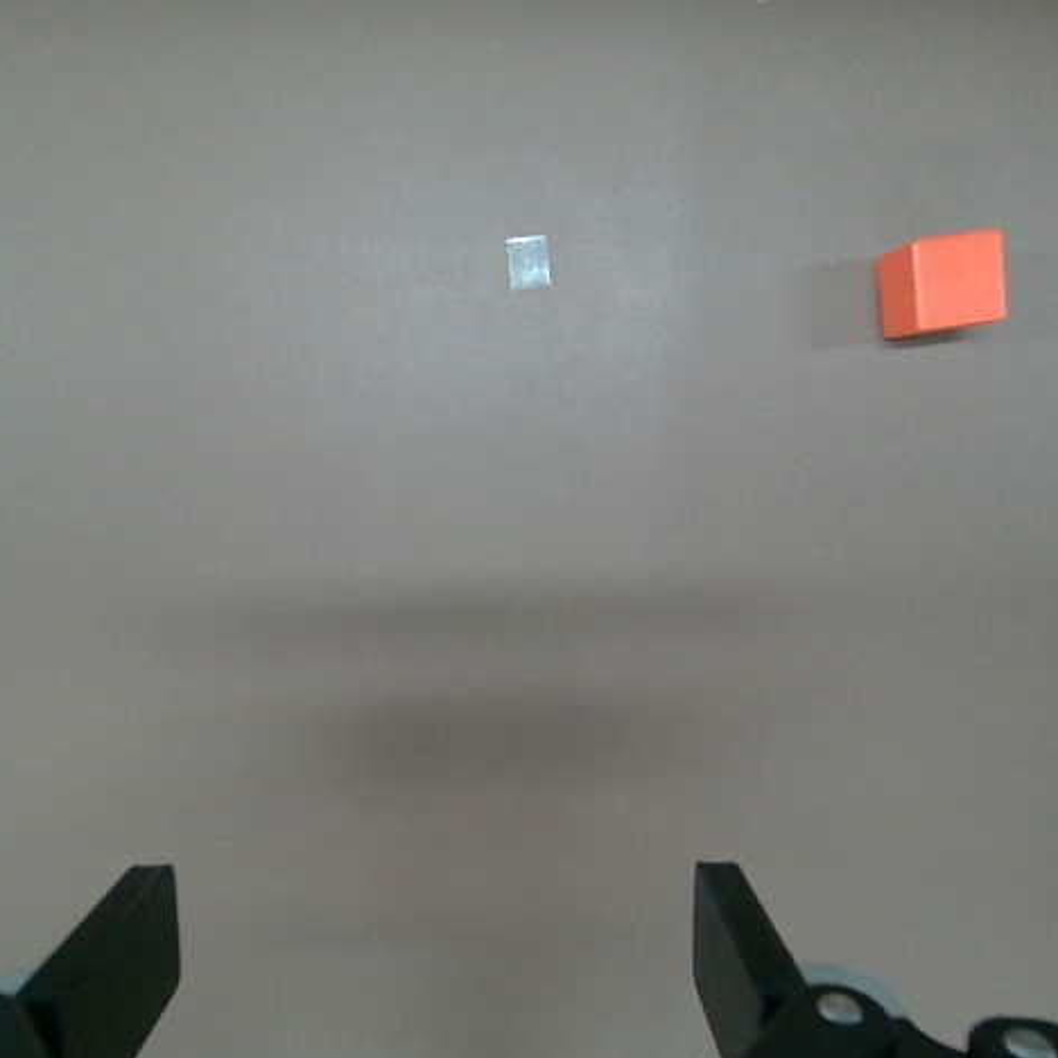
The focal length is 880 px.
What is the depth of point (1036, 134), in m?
0.512
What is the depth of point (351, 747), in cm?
57.4
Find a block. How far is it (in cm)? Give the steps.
Pixel: (941, 283)
Opposite edges: (936, 239), (949, 331)
Size in the image = √((949 - 936)² + (331 - 239)²) = 93 px
True size ≈ 5.1 cm
Distance = focal length × true size / size in the image = 880 × 5.1 / 93 = 48.3 cm
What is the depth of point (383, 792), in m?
0.578
